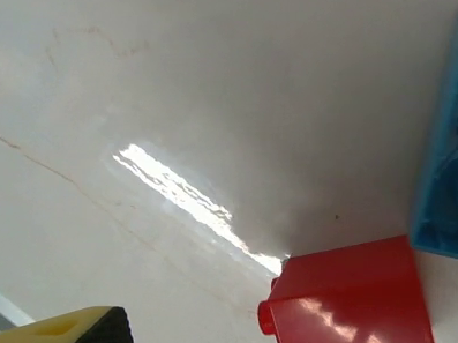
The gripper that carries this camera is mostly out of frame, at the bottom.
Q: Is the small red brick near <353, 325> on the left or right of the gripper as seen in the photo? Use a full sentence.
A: To reach the small red brick near <353, 325>, the hand has to go right.
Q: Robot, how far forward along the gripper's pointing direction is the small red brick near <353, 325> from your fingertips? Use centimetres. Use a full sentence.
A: Only counting the approach direction, the small red brick near <353, 325> is forward of the fingertip plane by 1.3cm.
